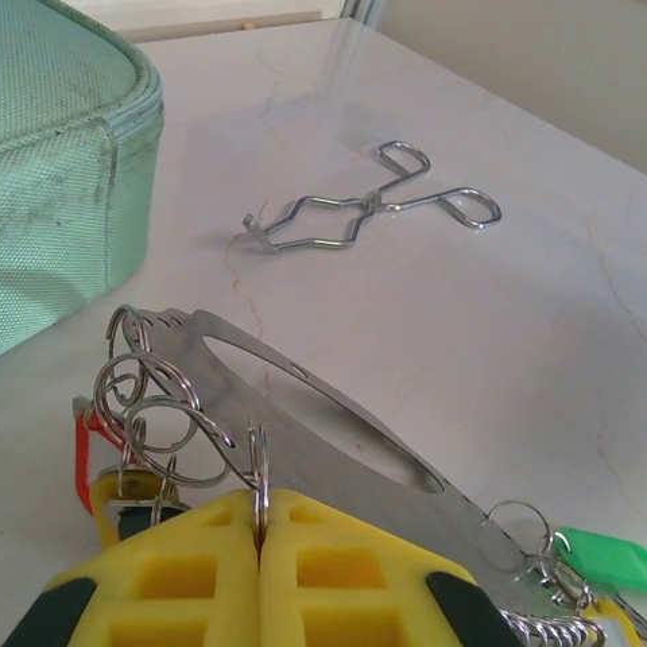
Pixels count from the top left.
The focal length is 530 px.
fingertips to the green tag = 18.0 cm
